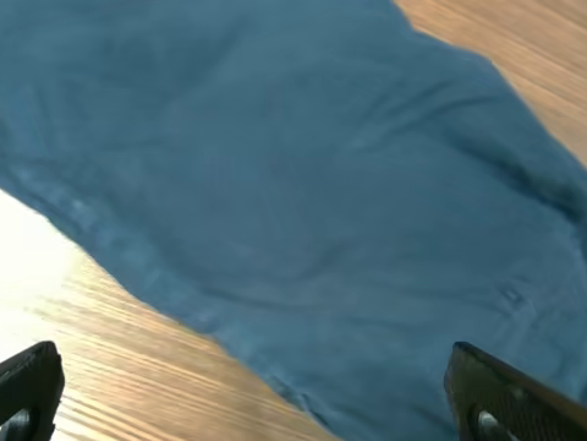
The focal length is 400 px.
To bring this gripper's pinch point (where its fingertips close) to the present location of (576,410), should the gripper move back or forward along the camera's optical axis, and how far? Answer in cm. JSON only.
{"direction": "back", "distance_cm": 2.9}

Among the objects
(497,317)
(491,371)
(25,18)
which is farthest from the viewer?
(497,317)

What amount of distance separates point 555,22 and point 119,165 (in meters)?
0.373

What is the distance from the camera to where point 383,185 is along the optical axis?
0.278 meters

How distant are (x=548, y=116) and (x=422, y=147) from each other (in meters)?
0.132

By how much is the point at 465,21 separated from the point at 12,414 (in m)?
0.380

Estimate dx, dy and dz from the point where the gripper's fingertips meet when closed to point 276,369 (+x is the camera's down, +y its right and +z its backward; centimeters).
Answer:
(5.8, -0.1, -15.0)

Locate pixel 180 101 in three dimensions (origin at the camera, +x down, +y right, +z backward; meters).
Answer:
(-0.077, -0.073, -0.250)

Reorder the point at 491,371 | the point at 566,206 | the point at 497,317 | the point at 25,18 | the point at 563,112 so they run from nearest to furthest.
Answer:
the point at 491,371 < the point at 25,18 < the point at 497,317 < the point at 566,206 < the point at 563,112

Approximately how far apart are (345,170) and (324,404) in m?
0.151

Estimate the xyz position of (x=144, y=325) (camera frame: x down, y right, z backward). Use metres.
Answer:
(0.066, -0.093, -0.241)

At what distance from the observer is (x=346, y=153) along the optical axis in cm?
27.5

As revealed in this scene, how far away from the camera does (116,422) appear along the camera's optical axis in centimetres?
23.0

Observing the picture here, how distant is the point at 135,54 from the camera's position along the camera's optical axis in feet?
0.801

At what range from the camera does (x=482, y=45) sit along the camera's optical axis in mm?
332

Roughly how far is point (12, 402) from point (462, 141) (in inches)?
11.41

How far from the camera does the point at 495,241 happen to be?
0.946 ft

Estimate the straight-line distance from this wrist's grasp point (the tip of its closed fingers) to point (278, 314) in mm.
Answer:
156

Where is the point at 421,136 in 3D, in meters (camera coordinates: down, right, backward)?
(-0.059, 0.089, -0.287)

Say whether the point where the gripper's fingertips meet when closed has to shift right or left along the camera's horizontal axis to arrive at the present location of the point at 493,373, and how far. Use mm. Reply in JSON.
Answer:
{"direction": "right", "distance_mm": 49}

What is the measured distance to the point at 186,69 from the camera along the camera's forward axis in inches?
9.94

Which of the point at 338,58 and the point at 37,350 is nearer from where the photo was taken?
the point at 37,350

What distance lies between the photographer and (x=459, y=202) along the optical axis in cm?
28.7

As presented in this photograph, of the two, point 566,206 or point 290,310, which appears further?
point 566,206

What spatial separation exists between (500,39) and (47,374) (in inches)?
15.13

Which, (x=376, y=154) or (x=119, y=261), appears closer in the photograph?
(x=119, y=261)

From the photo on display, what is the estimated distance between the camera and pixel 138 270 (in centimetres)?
23.0
